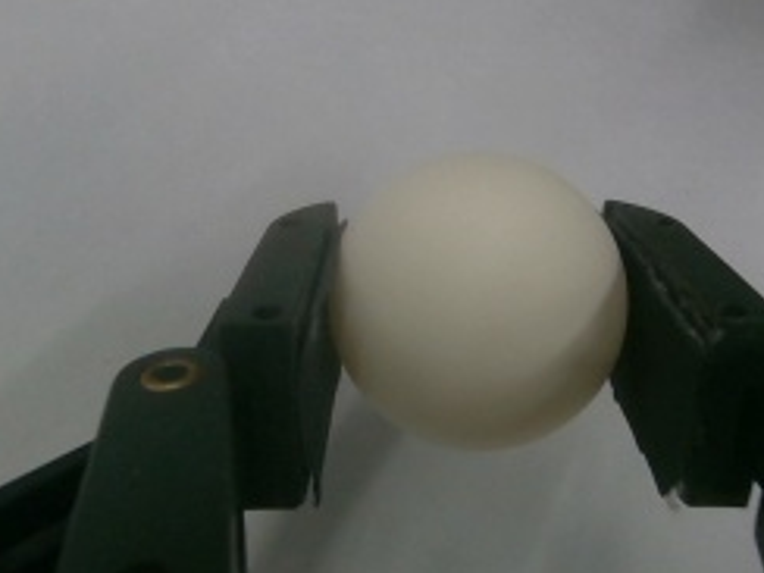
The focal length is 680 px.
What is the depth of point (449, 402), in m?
0.07
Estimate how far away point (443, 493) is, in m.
0.13
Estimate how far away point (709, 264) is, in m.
0.07
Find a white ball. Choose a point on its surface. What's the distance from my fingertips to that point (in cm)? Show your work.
Where the fingertips would meet: at (462, 261), depth ≈ 11.4 cm
White ball: at (480, 280), depth ≈ 7.0 cm
Forward = object depth - fingertip depth = 7.0 - 11.4 = -4.4 cm
Right of the fingertips ≈ -0.2 cm
Down from the fingertips ≈ -0.1 cm
Distance = √(forward² + right² + down²) = √((-4.4)² + (-0.2)² + (-0.1)²) = 4.4 cm
